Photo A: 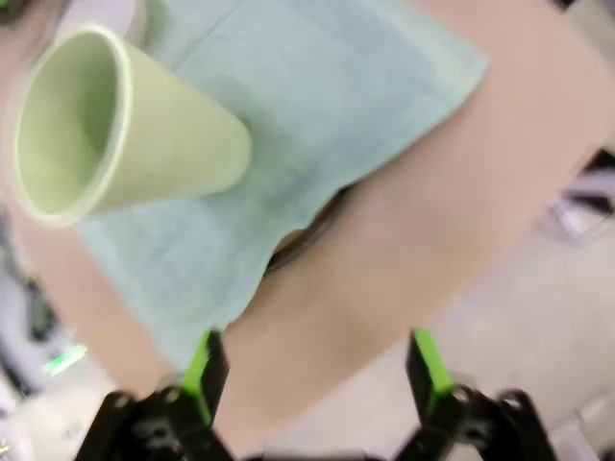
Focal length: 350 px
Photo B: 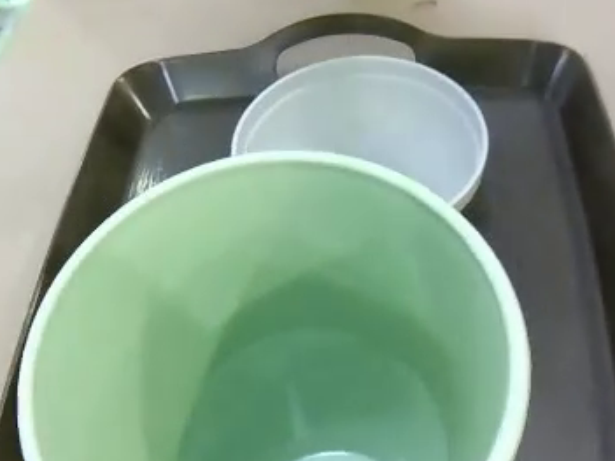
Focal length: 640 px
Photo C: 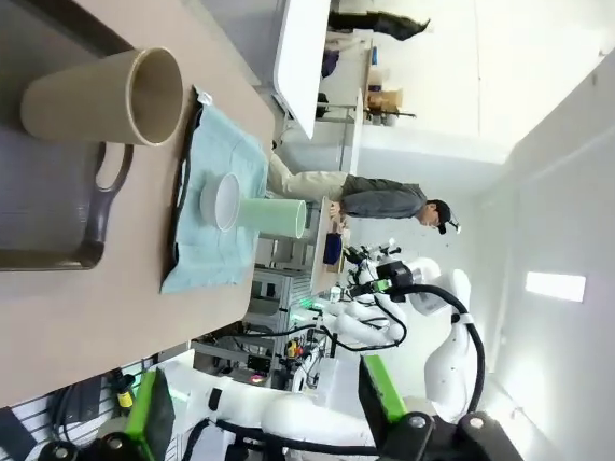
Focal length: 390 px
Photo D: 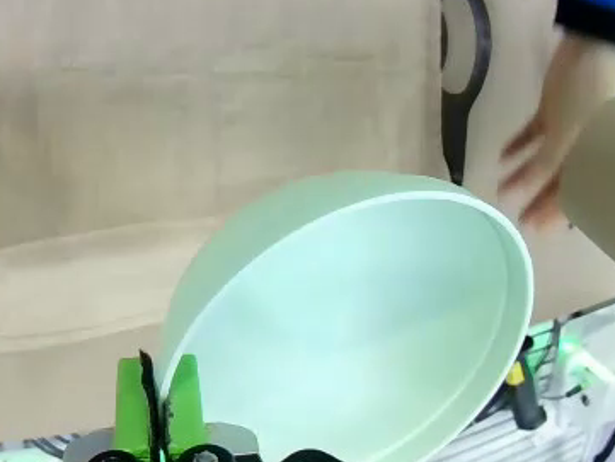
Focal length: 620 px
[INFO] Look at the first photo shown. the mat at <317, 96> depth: 24.3 cm
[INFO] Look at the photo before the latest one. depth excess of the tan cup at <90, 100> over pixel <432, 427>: 17.5 cm
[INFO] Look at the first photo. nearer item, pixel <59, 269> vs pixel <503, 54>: pixel <503, 54>
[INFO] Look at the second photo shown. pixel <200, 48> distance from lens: 43.9 cm
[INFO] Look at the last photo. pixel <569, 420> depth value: 98.9 cm
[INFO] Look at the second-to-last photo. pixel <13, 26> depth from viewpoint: 26.8 cm
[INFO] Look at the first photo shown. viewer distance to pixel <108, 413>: 8.1 cm
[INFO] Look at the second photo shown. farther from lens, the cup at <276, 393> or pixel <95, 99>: pixel <95, 99>
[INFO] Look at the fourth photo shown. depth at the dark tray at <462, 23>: 50.7 cm
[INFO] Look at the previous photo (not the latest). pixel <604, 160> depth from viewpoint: 187.0 cm
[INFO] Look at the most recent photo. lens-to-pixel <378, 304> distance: 18.8 cm
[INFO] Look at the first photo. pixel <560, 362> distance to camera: 106.3 cm
